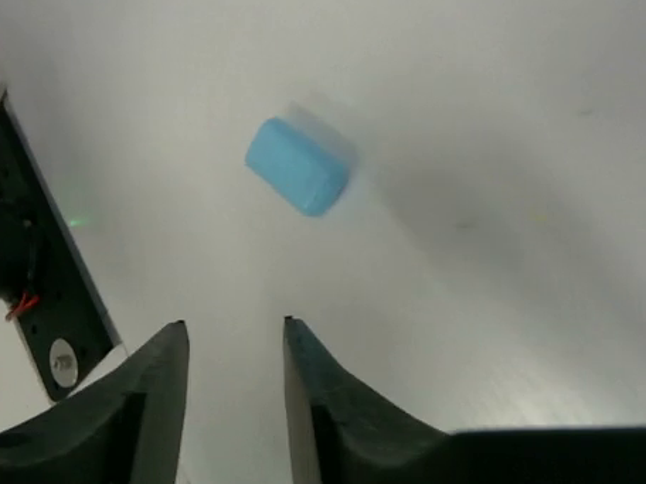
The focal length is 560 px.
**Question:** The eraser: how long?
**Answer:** I'd put the eraser at 4.1 centimeters.

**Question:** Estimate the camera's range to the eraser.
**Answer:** Its depth is about 22.0 centimeters.

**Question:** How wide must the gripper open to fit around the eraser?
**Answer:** Just about 2.4 centimeters.

